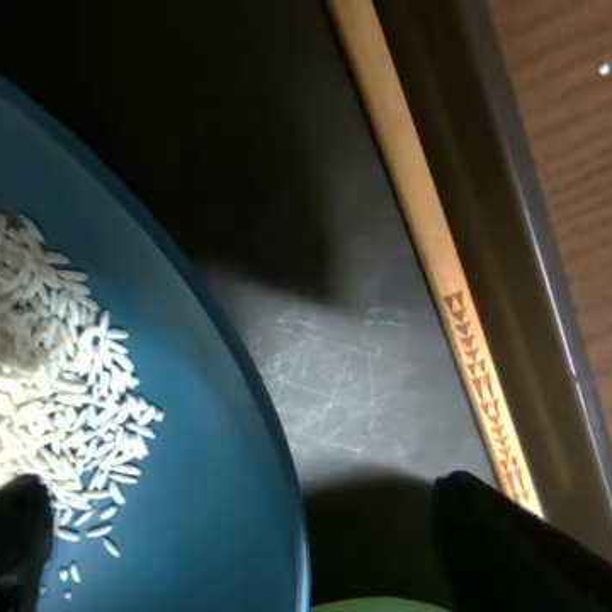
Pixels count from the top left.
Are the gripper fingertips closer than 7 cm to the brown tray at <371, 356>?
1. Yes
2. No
1. Yes
